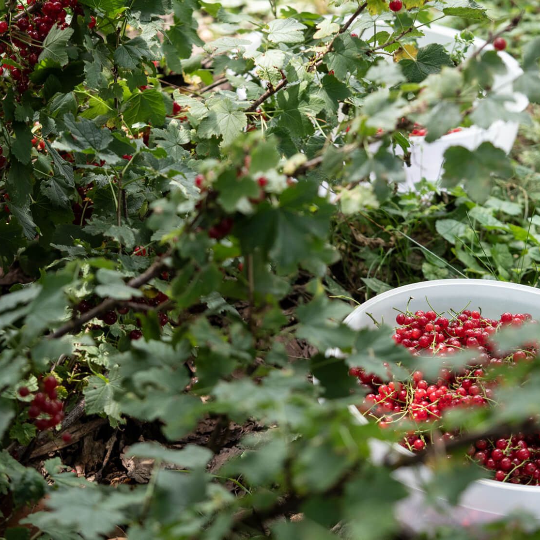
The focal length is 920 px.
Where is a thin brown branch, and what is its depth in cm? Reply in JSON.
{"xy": [113, 302], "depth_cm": 93.3}
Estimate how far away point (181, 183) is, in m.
1.09
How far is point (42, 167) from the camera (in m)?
1.29
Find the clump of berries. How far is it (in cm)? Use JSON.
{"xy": [45, 405], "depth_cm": 95.5}
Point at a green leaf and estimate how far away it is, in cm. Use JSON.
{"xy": [475, 169], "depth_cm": 89.5}
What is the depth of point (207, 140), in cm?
131.8
